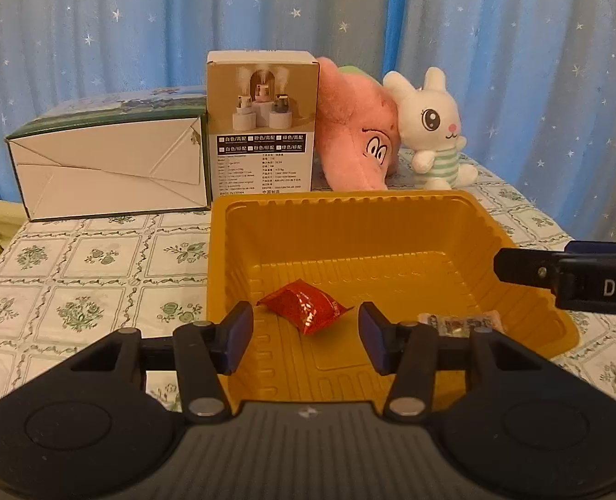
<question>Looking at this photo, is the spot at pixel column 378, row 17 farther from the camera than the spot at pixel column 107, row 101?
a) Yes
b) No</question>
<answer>a)</answer>
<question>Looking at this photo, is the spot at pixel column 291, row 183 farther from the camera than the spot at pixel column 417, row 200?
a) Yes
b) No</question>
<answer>a)</answer>
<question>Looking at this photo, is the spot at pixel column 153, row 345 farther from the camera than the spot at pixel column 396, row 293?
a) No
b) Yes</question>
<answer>a)</answer>
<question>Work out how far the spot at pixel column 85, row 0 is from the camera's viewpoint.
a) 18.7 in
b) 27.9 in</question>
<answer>a)</answer>
